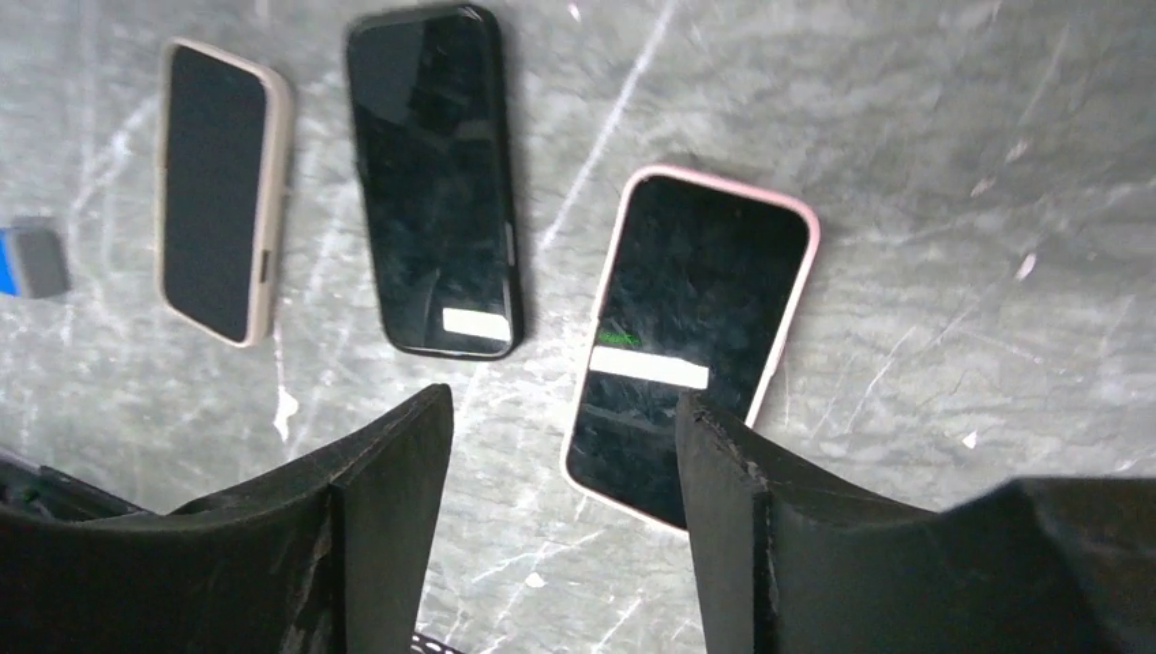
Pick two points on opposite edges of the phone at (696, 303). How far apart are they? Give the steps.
True size: about 14.9 cm
Edges: (636, 515), (731, 181)
Size in pixels = sqrt((731 - 636)^2 + (515 - 181)^2) = 347 px
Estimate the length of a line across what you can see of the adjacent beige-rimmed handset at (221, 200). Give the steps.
True size: about 15.1 cm
Edges: (213, 334), (230, 54)
Size in pixels = sqrt((230 - 213)^2 + (334 - 54)^2) = 281 px
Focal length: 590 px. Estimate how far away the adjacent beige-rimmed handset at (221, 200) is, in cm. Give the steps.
Depth = focal length * true size / size in pixels = 590 * 15.1 / 281 = 31.7 cm
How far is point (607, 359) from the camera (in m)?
0.254
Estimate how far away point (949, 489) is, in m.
0.230
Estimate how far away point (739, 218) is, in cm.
22.0
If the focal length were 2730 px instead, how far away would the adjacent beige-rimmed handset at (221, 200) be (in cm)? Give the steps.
Depth = focal length * true size / size in pixels = 2730 * 15.1 / 281 = 146.7 cm
